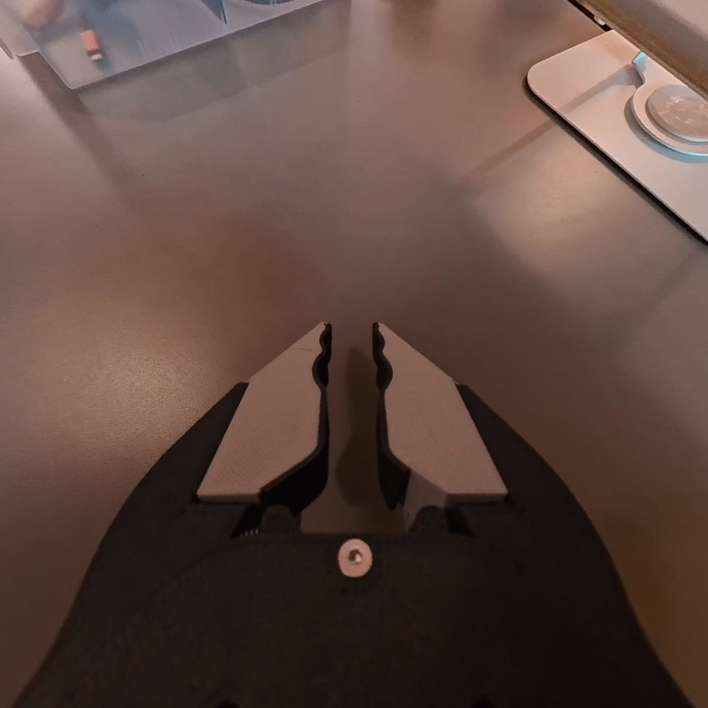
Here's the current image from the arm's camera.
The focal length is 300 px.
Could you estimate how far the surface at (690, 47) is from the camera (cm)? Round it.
15 cm
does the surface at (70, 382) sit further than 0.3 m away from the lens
No
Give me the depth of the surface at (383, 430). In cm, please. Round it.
8 cm
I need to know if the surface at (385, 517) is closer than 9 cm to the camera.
No
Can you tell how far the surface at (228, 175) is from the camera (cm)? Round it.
21 cm
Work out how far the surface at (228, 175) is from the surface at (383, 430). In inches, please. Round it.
8 in
